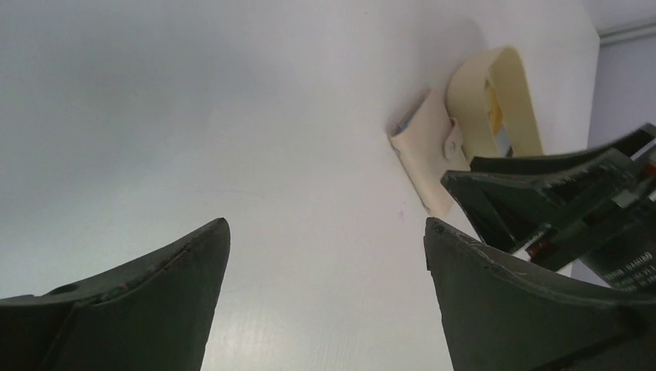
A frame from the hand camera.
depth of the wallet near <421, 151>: 29.9 centimeters.
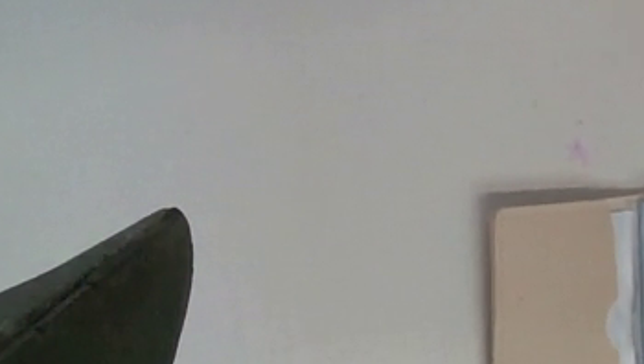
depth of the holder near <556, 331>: 31.8 centimeters.
